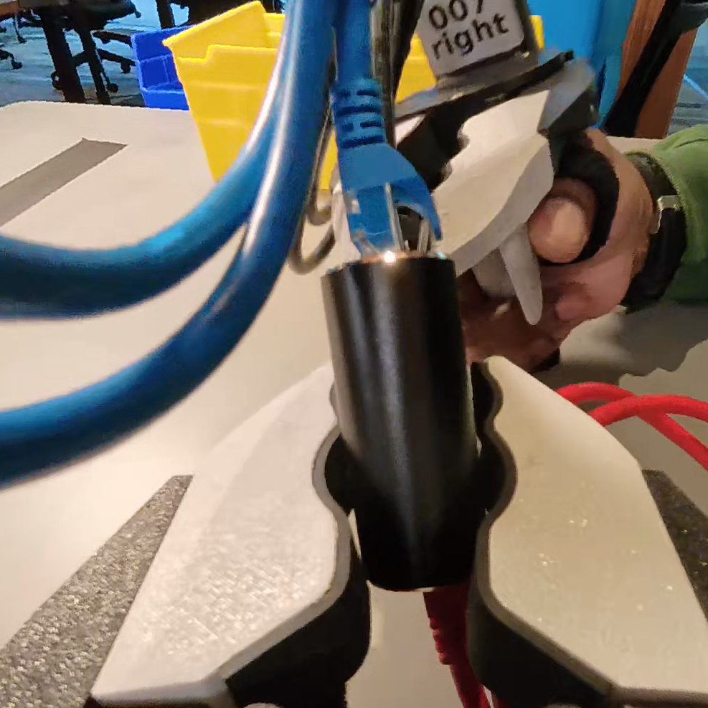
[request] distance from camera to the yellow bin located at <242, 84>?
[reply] 46.2cm
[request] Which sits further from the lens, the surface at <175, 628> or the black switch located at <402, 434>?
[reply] the black switch located at <402, 434>
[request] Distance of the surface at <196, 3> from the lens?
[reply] 205.6cm
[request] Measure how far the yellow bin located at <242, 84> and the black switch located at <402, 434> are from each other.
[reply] 43.4cm
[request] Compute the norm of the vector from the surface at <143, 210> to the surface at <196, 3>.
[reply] 188.8cm
